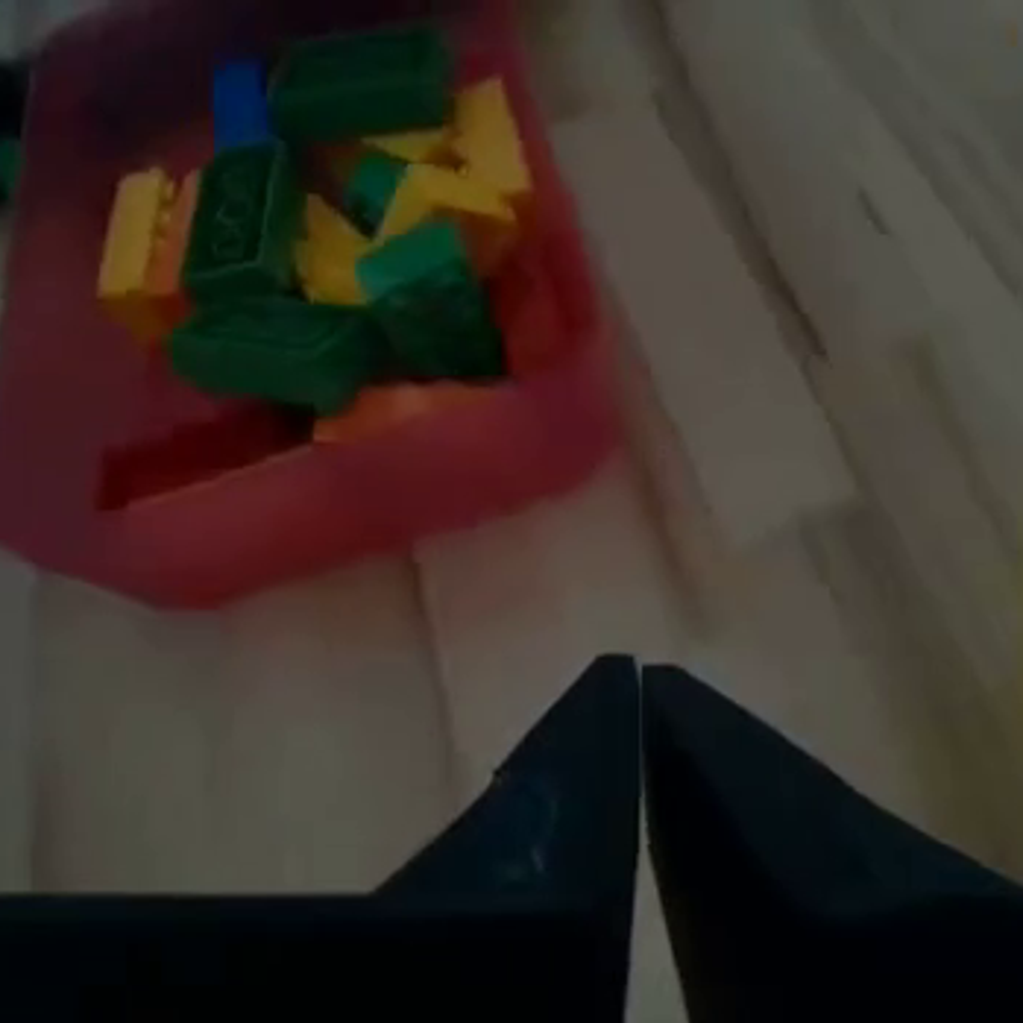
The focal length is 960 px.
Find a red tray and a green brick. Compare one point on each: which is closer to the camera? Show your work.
Red tray: at (206, 499), depth ≈ 26.4 cm
Green brick: at (362, 83), depth ≈ 33.9 cm
Depths: 26.4 < 33.9
Closer to the camera: red tray
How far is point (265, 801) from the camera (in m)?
0.277
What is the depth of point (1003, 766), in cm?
23.5
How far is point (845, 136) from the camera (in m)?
0.343
